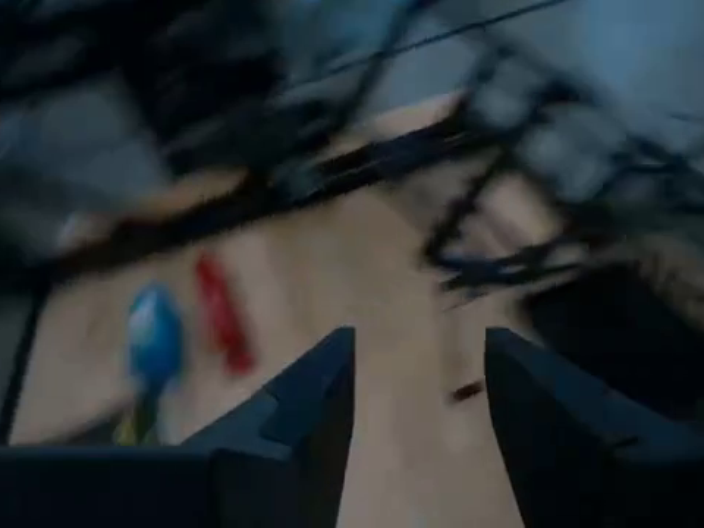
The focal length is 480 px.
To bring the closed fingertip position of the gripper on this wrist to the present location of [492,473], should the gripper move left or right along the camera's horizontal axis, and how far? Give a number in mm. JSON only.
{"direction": "right", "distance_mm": 113}

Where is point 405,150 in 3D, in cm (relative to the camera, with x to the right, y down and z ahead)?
(8.5, -17.9, 74.8)

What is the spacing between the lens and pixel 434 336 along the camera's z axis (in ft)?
1.76

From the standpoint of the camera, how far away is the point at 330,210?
71.5cm

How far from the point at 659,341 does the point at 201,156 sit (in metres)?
0.51

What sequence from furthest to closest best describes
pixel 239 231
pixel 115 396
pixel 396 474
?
pixel 239 231, pixel 115 396, pixel 396 474

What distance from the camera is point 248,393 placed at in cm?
53.3

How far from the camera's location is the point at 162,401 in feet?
1.74

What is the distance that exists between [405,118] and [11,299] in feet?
2.22

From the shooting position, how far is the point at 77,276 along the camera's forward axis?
72.4 centimetres

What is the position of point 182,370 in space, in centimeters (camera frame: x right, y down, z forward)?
(-20.0, 12.6, 56.8)

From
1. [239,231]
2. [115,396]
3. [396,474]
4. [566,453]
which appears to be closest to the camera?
[566,453]

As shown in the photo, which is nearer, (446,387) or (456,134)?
(446,387)

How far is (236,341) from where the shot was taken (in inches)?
22.00

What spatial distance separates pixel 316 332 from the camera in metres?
0.57

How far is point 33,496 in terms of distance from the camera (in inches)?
1.45

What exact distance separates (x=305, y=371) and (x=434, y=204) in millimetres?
620

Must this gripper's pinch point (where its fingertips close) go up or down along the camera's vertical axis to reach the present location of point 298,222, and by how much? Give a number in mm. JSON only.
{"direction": "up", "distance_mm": 81}

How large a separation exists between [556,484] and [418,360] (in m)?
0.46

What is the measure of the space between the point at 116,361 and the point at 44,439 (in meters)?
0.11

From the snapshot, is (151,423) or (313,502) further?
(151,423)

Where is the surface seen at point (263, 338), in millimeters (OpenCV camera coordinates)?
(-107, 90, 581)

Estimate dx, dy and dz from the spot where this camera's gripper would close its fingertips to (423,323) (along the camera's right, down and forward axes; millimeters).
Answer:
(68, 50, 441)

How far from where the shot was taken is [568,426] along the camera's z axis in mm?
65

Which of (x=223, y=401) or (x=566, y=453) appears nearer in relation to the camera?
(x=566, y=453)

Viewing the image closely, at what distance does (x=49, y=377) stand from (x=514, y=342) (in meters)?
0.67

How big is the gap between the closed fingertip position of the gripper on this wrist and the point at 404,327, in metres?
0.45
